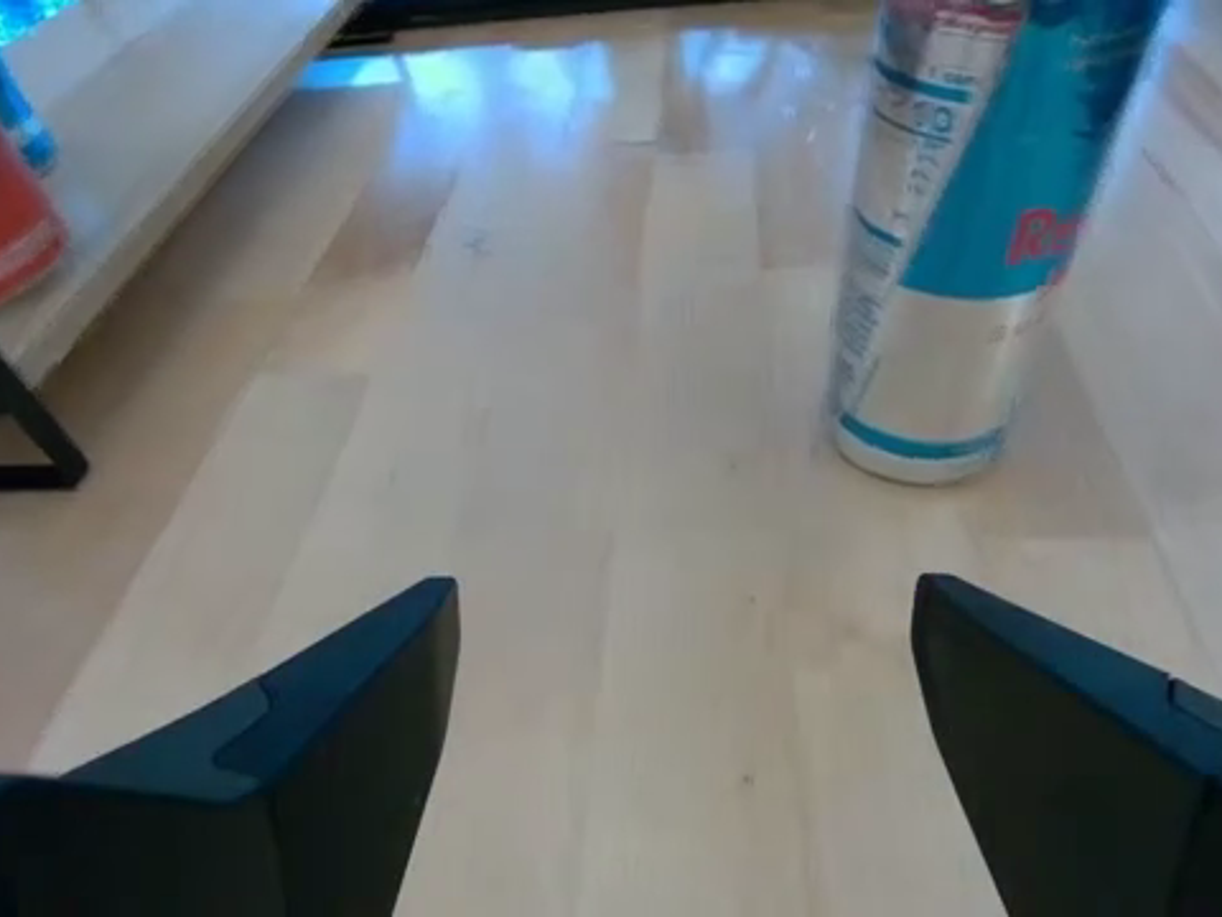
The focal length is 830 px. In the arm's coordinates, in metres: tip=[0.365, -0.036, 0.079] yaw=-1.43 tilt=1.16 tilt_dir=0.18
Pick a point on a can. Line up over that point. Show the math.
Can: pixel (1004, 80)
Where the gripper would land: (683, 867)
Gap right in the picture ≈ 0.072 m
Gap up in the picture ≈ 0.102 m
Picture right, in the arm's axes = (cos(yaw), sin(yaw)) = (cos(-1.43), sin(-1.43)) = (0.140, -0.990)
Picture up, in the arm's axes = (-sin(yaw), cos(yaw)) = (0.990, 0.140)
Move = gap right × picture right + gap up × picture up = 0.072 × (0.140, -0.990) + 0.102 × (0.990, 0.140) = (0.111, -0.057) m
New position = tip + move = (0.365, -0.036) + (0.111, -0.057) = (0.476, -0.093) m
Distance to move = √(0.111² + (-0.057)²) = 0.125 m
Lined up before the move (within 0.02 m)? 0.125 ≥ 0.02, so no
